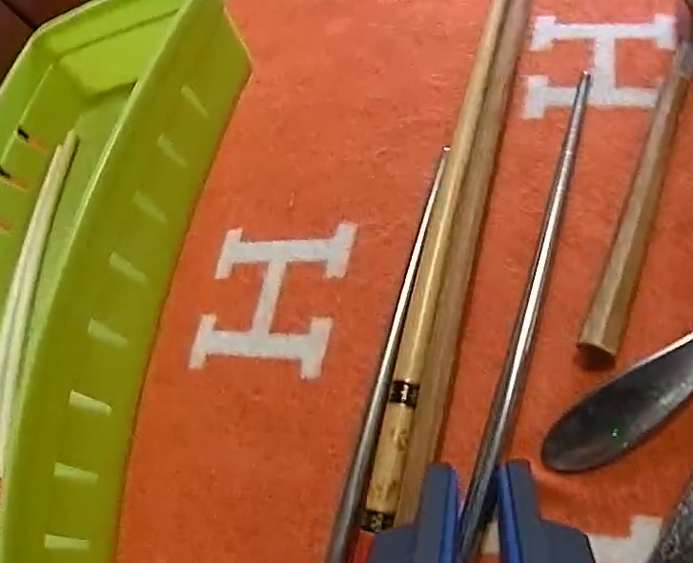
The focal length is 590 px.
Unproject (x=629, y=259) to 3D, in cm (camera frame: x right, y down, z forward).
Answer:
(6.3, -0.6, 12.1)

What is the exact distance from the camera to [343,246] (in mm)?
162

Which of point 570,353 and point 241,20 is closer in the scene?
point 570,353

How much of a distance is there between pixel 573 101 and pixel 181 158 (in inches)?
4.82

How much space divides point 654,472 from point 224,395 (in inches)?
4.46

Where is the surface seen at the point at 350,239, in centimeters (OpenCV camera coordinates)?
(0.1, -1.2, 16.2)

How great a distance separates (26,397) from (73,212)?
0.114m

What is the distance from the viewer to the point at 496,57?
0.163 m

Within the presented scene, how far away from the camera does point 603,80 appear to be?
14.9 cm

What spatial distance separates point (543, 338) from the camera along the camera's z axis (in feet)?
0.422

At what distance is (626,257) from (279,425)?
0.096 meters

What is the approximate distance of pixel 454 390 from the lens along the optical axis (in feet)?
0.435

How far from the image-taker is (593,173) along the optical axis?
13.9 cm

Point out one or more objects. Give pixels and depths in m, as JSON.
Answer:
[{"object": "orange cloth", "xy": [301, 168], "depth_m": 0.180}]

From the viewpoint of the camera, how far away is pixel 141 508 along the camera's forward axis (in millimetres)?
159

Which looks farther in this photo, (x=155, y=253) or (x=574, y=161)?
(x=155, y=253)

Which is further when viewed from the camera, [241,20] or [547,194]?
[241,20]

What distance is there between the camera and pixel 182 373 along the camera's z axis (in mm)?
170
